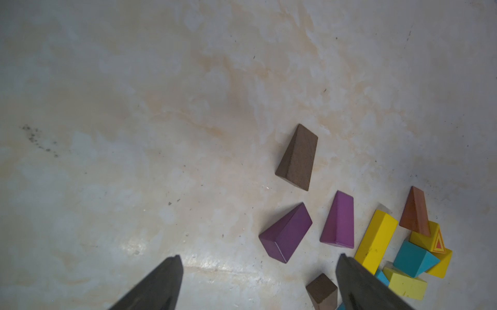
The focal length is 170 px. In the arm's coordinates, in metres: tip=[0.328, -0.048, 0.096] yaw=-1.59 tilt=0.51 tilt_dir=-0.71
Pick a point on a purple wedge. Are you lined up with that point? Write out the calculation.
Purple wedge: at (286, 233)
Spot straight below the gripper: (226, 211)
Error right in the image ≈ 0.059 m
Error up in the image ≈ -0.024 m
Image right, in the arm's axes = (cos(yaw), sin(yaw)) = (cos(-1.59), sin(-1.59)) = (-0.019, -1.000)
Image up, in the arm's axes = (-sin(yaw), cos(yaw)) = (1.000, -0.019)
Move = error right × image right + error up × image up = 0.059 × (-0.019, -1.000) + (-0.024) × (1.000, -0.019) = (-0.025, -0.059) m
Goal = tip + move = (0.328, -0.048) + (-0.025, -0.059) = (0.303, -0.107) m
Length of the move = √((-0.025)² + (-0.059)²) = 0.064 m
Lined up (within 0.02 m)? 0.064 ≥ 0.02, so no
